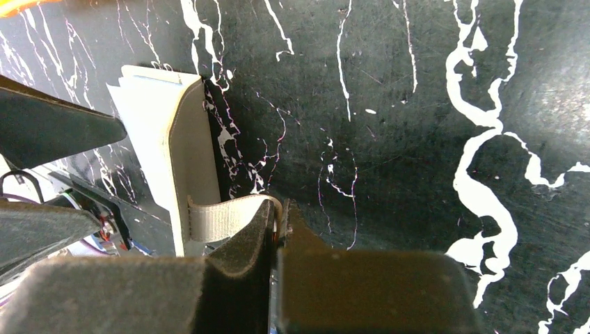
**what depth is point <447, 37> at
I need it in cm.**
9.8 cm from the camera.

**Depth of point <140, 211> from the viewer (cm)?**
About 32.1 cm.

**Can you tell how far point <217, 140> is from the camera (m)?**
0.190 m or so.

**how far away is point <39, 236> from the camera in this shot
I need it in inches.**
Depth: 5.1 in.

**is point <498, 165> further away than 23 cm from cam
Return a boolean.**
false

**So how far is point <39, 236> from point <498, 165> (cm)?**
roughly 18.8 cm

